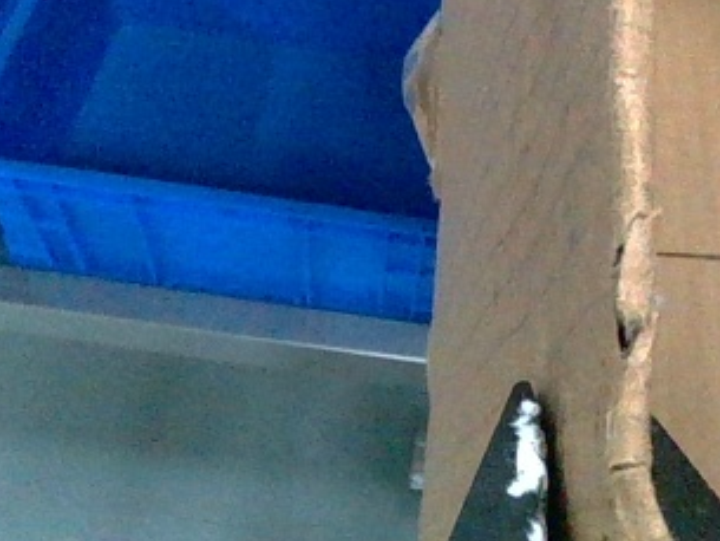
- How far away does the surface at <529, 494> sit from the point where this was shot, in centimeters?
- 7.4 centimeters
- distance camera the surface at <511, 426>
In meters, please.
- 0.080 meters
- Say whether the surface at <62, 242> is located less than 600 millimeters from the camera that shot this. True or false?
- False
